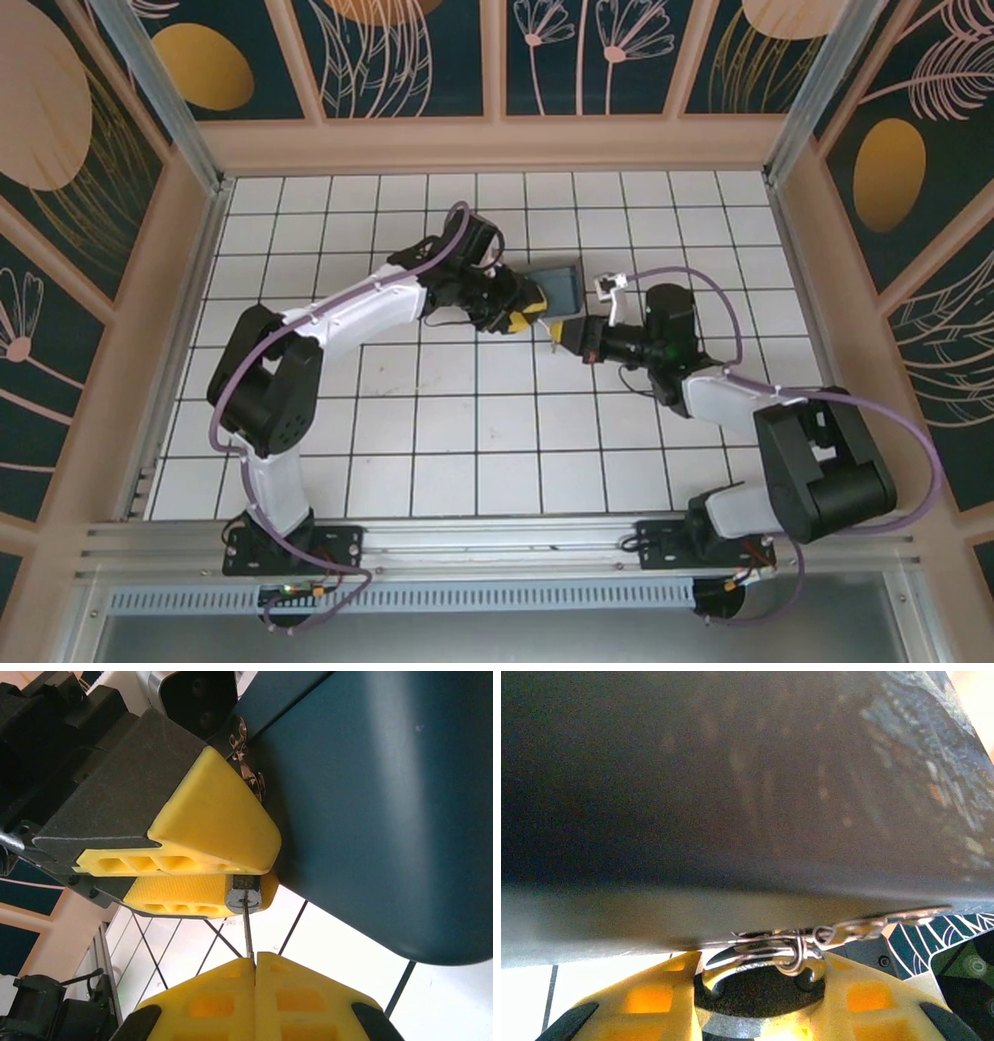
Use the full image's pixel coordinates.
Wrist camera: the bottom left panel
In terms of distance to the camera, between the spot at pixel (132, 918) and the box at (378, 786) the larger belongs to the spot at pixel (132, 918).
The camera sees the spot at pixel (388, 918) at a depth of 6 centimetres.
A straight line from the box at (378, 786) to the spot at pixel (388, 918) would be 3 centimetres long.
